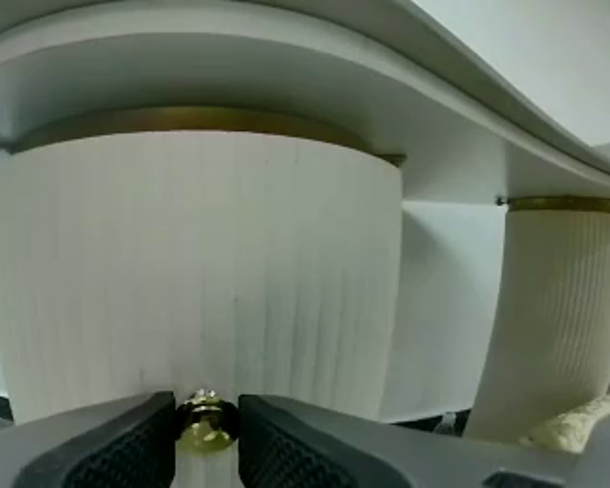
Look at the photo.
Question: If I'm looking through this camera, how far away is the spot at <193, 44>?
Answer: 10.5 centimeters

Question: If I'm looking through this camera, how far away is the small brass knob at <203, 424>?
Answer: 9.3 centimeters

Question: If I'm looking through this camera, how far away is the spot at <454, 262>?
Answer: 82.0 centimeters

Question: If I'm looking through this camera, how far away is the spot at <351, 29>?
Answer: 11.6 centimeters

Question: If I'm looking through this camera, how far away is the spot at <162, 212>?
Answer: 10.1 centimeters

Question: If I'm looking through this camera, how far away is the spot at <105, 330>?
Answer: 9.5 centimeters

